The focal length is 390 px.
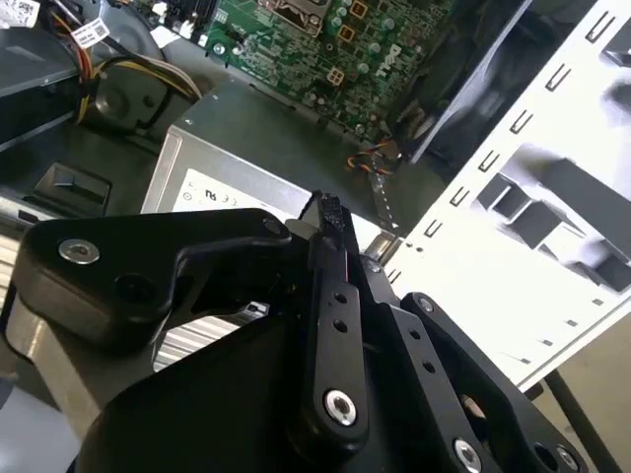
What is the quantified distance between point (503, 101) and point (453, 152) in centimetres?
3.3

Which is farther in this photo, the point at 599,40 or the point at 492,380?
the point at 599,40

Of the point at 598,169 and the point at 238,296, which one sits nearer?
the point at 238,296

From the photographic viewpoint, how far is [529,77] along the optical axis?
0.578 feet

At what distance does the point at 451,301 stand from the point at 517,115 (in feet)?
1.046

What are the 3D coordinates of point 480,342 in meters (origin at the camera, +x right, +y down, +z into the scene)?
(0.214, 0.137, 0.498)

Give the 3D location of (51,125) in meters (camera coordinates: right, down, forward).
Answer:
(-0.191, -0.080, 0.281)

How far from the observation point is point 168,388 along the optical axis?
0.060 meters

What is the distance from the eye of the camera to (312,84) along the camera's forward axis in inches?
12.76

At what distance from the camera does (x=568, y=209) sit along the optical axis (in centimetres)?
38.8

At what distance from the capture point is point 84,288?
64 millimetres

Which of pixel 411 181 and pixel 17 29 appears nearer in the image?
pixel 411 181

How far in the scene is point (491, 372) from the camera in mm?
95

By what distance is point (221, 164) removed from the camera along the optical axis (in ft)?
0.689

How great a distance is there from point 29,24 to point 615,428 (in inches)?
105.12

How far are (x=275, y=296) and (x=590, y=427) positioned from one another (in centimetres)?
173.2

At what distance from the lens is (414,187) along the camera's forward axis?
0.246m

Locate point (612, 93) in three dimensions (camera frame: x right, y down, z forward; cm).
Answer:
(25.5, -12.2, 33.0)

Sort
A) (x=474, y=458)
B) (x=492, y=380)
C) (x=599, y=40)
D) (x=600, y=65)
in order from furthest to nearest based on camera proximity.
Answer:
(x=600, y=65) → (x=599, y=40) → (x=492, y=380) → (x=474, y=458)

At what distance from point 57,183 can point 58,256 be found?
18.5cm

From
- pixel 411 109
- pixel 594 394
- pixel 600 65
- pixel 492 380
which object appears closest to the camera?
pixel 492 380

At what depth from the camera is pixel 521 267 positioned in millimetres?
436

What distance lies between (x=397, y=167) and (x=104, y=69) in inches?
9.54
